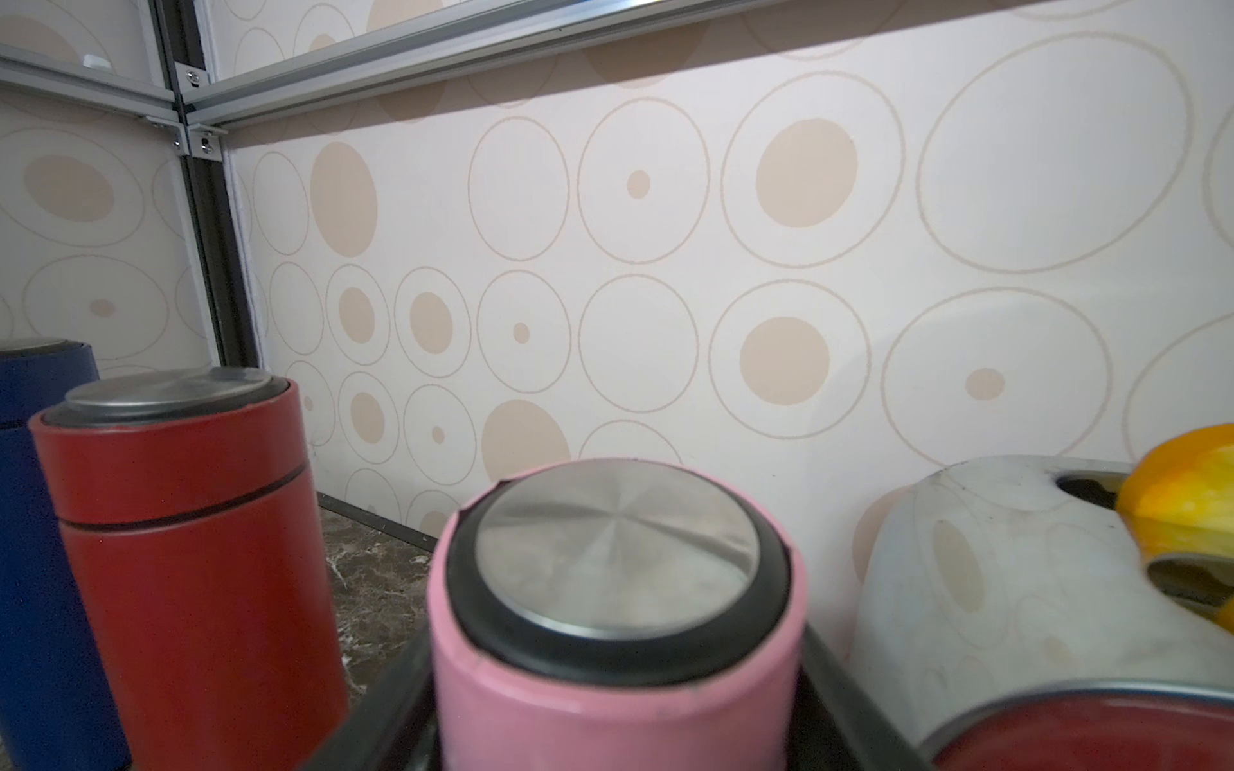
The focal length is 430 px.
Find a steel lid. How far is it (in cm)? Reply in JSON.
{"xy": [614, 547], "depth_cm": 7.2}
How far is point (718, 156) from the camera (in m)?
0.289
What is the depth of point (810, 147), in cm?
26.6
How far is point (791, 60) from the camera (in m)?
0.260
